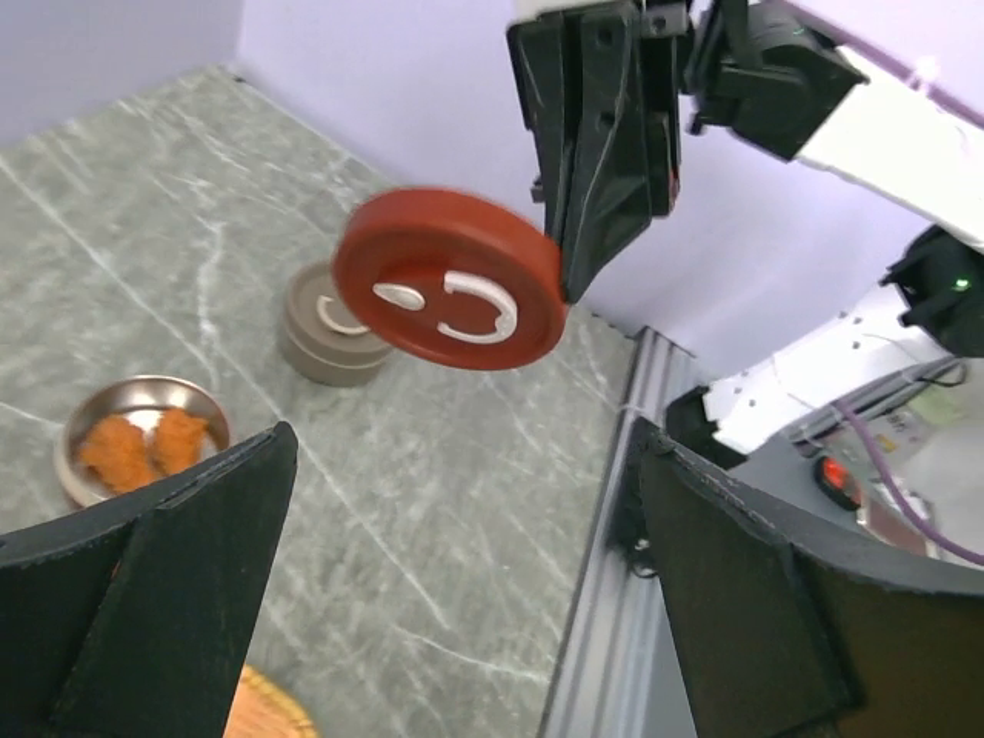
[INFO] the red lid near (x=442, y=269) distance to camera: 10.4 inches.
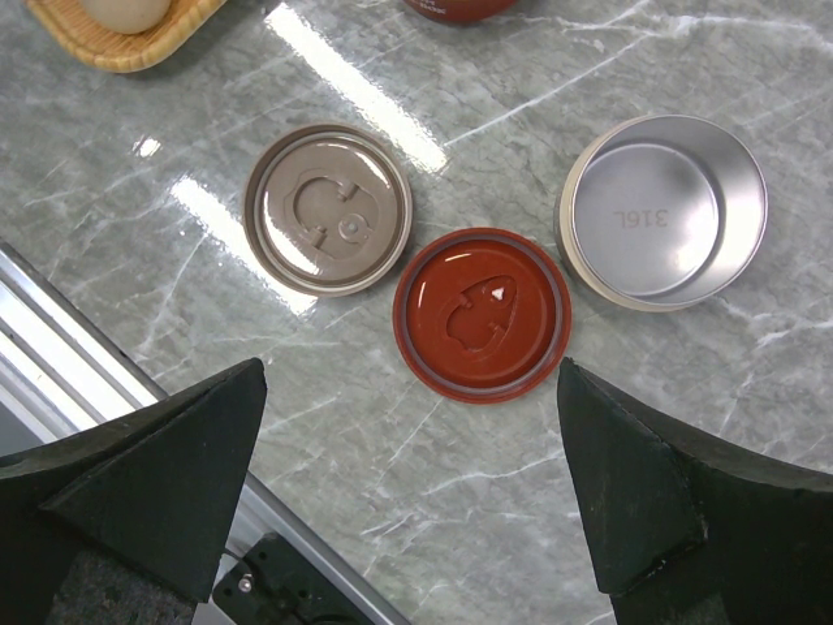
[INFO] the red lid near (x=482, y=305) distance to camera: 13.8 inches.
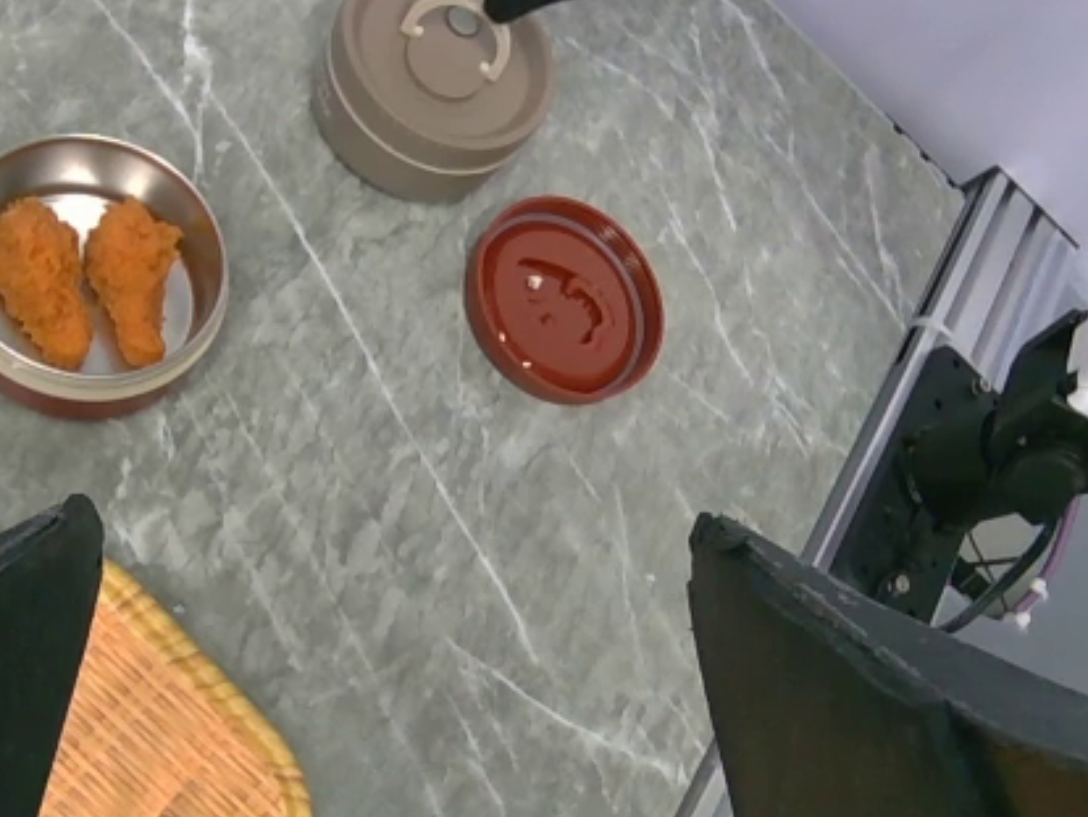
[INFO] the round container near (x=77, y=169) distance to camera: 17.3 inches.
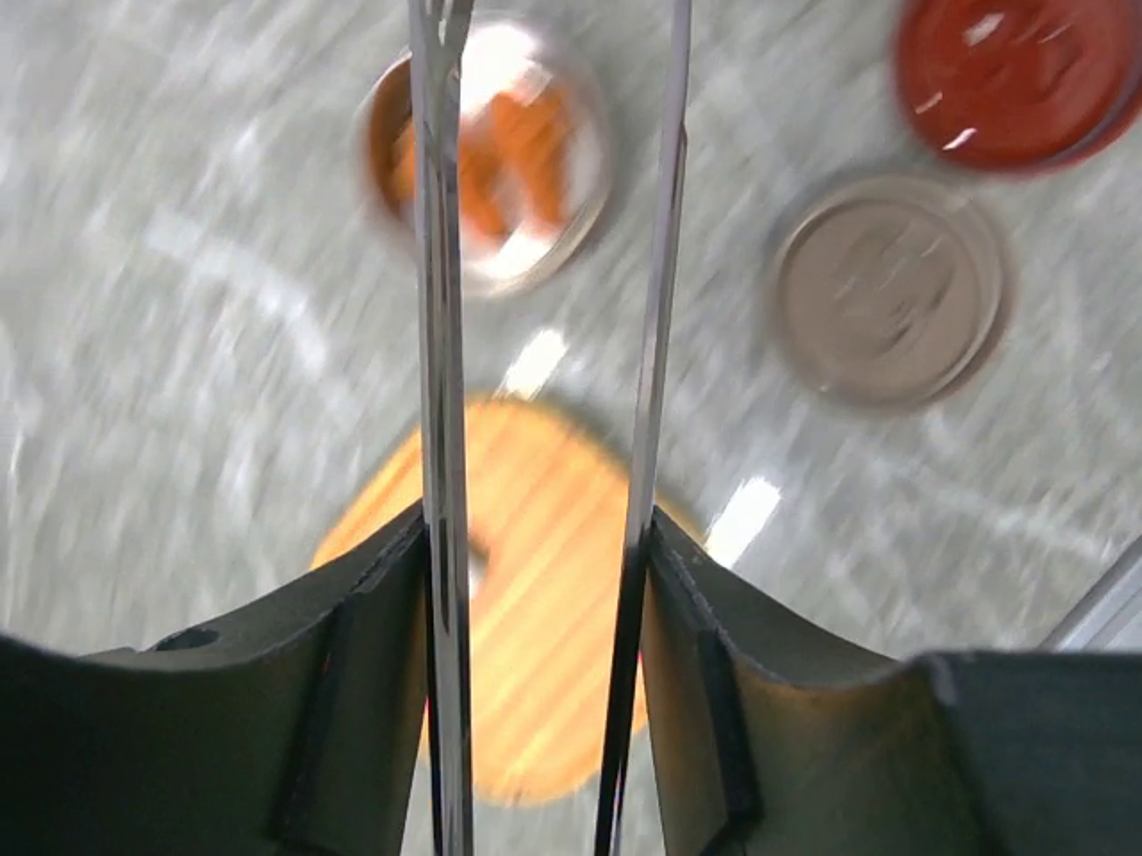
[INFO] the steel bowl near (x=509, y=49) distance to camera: 13.4 inches.
